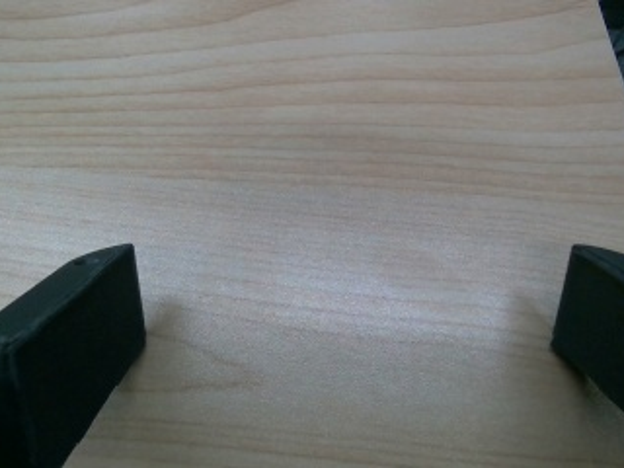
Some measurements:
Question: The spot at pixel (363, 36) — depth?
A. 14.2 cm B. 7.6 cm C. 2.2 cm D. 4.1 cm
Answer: A.

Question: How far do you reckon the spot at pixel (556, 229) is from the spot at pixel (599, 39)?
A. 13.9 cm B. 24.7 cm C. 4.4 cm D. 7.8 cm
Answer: D.

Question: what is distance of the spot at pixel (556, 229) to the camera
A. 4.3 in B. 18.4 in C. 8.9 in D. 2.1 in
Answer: A.

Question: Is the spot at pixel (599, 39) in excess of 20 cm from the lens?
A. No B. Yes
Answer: A.

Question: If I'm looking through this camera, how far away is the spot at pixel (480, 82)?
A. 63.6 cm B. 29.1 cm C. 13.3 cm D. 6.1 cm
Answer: C.

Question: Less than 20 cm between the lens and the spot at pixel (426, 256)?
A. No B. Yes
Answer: B.

